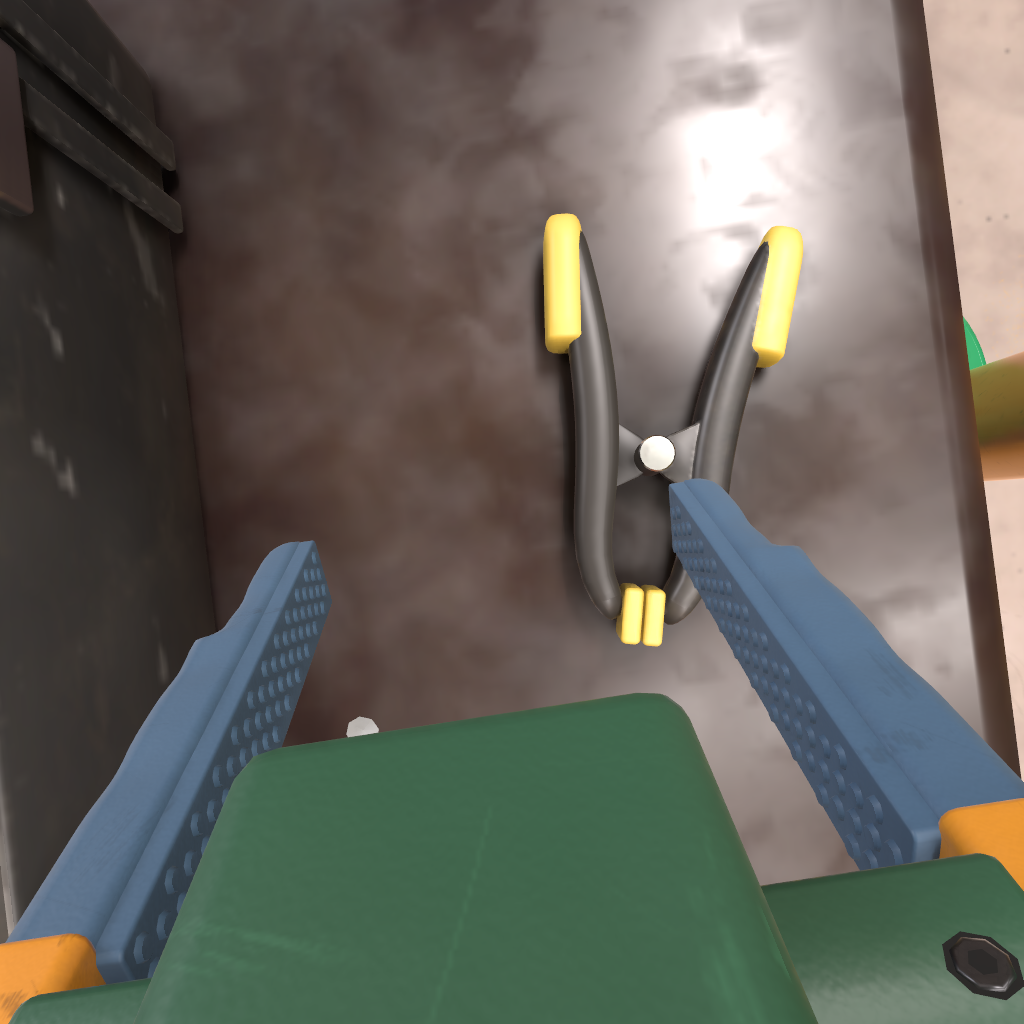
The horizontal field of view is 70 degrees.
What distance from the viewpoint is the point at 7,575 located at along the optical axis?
0.18m

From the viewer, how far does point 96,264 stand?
23.5cm

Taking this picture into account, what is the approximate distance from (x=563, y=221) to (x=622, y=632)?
0.487 ft

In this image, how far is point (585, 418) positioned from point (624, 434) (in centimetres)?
2.1

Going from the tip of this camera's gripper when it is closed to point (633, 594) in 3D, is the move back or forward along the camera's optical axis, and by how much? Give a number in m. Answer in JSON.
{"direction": "forward", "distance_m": 0.086}

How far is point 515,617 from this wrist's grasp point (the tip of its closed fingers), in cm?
12.0

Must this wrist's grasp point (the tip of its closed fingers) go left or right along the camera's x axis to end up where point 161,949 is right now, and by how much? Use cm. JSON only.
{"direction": "left", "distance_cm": 3.6}

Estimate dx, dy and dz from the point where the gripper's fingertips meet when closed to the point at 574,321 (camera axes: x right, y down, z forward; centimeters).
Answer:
(2.6, -7.5, 8.9)

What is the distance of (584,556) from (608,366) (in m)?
0.07

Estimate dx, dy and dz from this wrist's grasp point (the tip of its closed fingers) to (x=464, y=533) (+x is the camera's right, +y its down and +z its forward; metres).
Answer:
(-0.015, 0.001, 0.116)

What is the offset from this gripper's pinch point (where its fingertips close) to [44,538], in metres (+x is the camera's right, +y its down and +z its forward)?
(-0.121, 0.000, 0.025)

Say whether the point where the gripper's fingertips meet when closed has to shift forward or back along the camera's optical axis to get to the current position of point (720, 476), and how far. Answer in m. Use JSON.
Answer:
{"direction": "forward", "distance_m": 0.086}

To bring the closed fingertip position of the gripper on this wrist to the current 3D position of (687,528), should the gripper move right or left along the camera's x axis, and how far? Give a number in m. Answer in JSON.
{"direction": "right", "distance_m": 0.040}

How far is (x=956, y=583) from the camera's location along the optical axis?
0.891ft

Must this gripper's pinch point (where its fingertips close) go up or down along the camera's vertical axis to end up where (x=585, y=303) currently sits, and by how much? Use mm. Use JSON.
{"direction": "up", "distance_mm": 82}

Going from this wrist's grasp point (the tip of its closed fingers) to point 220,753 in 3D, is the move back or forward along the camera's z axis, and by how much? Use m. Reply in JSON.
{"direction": "back", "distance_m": 0.066}

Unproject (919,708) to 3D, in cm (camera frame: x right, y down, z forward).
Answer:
(4.9, 2.4, 8.8)

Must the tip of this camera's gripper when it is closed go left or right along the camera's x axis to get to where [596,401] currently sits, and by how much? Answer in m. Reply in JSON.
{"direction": "right", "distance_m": 0.034}

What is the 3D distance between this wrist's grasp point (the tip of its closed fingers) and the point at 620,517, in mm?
121

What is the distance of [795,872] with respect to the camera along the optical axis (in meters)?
0.28
